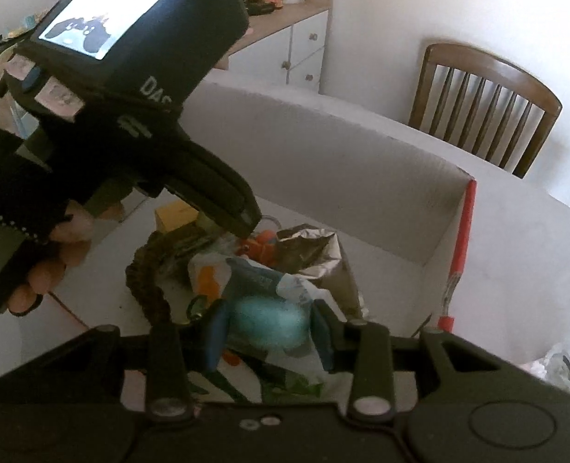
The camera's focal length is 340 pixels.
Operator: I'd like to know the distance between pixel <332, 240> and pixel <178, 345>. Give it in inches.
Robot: approximately 6.4 inches
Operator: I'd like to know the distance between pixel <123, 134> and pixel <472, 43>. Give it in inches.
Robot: approximately 42.1 inches
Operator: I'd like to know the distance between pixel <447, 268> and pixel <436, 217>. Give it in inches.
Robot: approximately 3.0 inches
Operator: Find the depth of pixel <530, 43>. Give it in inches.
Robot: approximately 27.8 inches
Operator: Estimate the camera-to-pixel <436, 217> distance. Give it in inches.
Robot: approximately 9.8 inches
